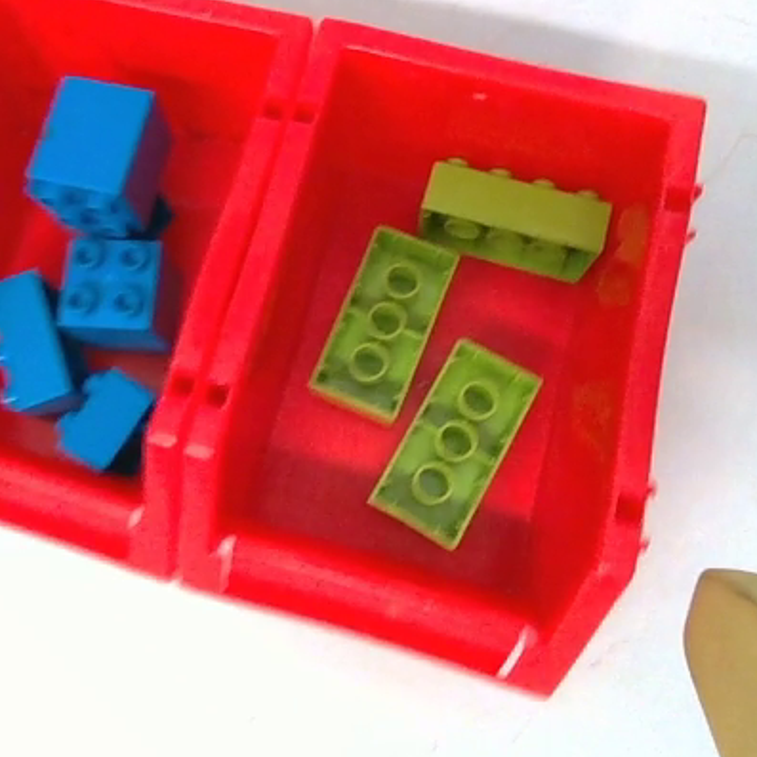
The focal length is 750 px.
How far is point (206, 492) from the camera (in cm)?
20.9
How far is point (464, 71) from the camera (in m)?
0.226
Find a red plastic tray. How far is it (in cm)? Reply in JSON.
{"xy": [271, 460], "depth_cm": 27.3}
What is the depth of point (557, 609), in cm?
20.8
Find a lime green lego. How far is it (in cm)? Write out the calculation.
Position in the image: (382, 330)
Edges: (350, 406), (419, 241)
Apparent size = sqrt((419 - 350)**2 + (406 - 241)**2) = 179 px
Physical size ~ 6.5 cm
Distance = focal length * physical size / apparent size = 750 * 6.5 / 179 = 27.2 cm
